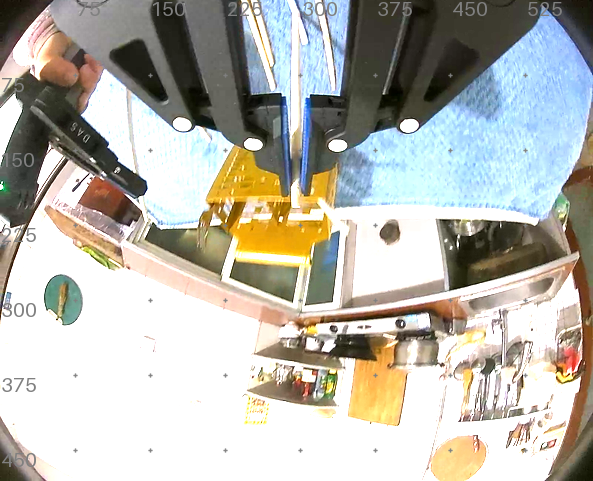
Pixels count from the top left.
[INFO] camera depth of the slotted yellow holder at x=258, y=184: 26 cm.
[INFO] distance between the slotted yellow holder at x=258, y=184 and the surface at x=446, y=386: 146 cm.
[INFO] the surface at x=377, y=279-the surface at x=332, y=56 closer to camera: The surface at x=332, y=56.
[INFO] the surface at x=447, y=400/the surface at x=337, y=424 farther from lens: The surface at x=337, y=424.
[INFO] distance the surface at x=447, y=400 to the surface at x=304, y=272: 127 cm.
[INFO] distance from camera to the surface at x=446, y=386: 94 cm.
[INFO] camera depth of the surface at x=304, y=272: 153 cm.
